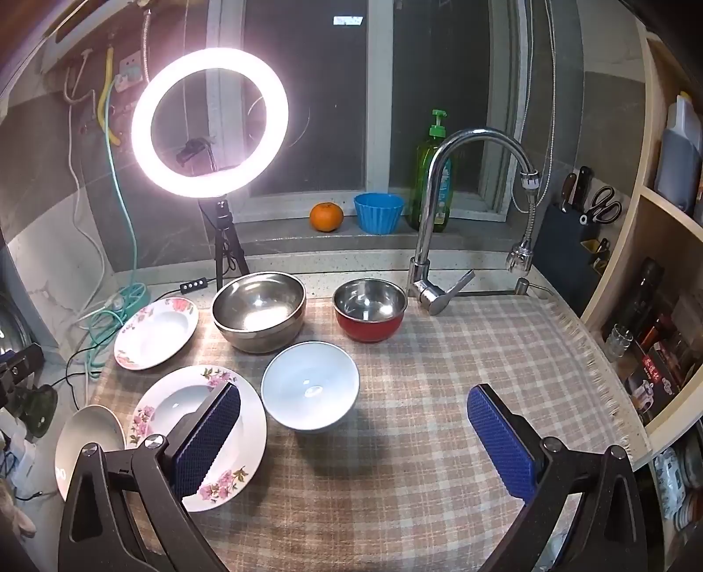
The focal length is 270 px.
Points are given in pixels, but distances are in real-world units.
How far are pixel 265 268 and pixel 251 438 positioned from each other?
0.416 meters

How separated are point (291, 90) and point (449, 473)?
758mm

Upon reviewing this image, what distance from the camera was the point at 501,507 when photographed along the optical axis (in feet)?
0.701

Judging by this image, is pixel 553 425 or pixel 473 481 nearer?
pixel 473 481

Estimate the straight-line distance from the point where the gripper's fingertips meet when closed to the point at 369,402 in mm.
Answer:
222

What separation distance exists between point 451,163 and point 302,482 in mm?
650

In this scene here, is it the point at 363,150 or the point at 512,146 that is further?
the point at 363,150

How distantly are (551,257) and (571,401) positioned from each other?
401mm

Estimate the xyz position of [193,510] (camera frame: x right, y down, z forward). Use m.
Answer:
(-0.165, 0.211, 0.184)

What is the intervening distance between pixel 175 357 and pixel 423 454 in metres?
0.394

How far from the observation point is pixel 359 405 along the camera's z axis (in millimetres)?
330

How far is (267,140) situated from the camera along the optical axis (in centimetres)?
35.9

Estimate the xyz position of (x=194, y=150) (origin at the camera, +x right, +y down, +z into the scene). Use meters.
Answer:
(-0.299, -0.293, 0.386)

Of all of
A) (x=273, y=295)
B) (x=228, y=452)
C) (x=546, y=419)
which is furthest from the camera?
(x=273, y=295)

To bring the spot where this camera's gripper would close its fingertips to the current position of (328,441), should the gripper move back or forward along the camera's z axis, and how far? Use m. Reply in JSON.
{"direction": "forward", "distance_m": 0.162}

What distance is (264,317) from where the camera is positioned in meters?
0.414

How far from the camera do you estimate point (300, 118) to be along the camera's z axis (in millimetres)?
514

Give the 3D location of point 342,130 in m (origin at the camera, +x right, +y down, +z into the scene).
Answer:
(-0.023, -0.412, 0.543)

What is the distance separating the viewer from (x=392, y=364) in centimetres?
38.0

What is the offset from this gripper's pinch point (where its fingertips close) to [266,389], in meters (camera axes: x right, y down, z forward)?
(-0.099, 0.058, 0.159)

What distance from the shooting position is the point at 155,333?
0.404m

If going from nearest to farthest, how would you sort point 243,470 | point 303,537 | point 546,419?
point 303,537, point 243,470, point 546,419

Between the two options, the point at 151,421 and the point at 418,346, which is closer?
the point at 151,421

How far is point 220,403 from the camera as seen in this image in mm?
91

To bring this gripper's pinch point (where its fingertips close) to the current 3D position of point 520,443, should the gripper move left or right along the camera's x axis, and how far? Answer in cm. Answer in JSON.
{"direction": "right", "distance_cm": 5.2}

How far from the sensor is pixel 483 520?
0.205 meters

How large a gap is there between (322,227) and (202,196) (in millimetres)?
265
